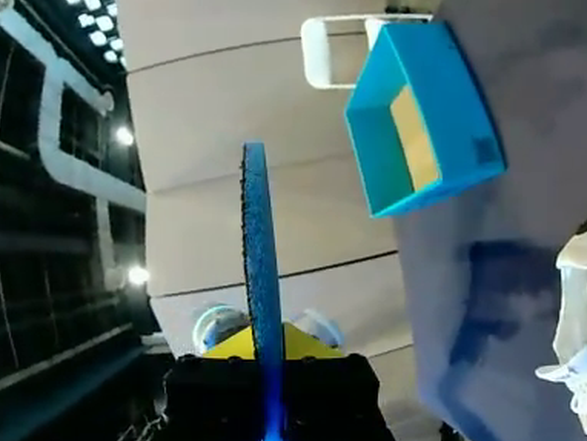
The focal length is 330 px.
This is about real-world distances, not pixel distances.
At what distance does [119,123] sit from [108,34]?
1794 millimetres

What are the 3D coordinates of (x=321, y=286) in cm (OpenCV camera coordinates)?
(16.0, 36.8, 177.6)

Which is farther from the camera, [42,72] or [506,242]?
[42,72]

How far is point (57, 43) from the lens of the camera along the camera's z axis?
386.8 centimetres

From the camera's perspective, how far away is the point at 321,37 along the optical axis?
161.2 cm

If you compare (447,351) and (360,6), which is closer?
(447,351)

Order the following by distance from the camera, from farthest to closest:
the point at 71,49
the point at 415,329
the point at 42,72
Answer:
the point at 71,49 → the point at 42,72 → the point at 415,329

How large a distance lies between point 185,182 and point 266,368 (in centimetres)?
200.2

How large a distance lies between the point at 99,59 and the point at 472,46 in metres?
6.052

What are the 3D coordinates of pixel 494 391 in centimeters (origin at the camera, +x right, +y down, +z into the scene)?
(43.8, 37.1, 53.1)

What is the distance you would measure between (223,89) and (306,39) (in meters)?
0.596

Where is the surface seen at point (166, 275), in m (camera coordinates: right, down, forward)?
(-0.713, 0.320, 1.719)

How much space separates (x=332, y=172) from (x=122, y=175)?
5.190 metres

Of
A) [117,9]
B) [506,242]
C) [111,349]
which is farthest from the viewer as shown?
[111,349]

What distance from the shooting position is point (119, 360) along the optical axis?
525.8 cm

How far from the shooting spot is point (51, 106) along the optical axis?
401.4 centimetres

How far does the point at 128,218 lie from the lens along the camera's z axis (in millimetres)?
5892

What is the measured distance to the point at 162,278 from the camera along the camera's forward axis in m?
1.709

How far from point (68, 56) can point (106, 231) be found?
11.300 feet

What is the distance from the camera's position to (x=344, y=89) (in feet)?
6.335

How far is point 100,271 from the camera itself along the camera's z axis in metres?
5.459

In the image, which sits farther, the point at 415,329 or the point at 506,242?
the point at 415,329

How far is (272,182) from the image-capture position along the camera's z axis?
1964 mm
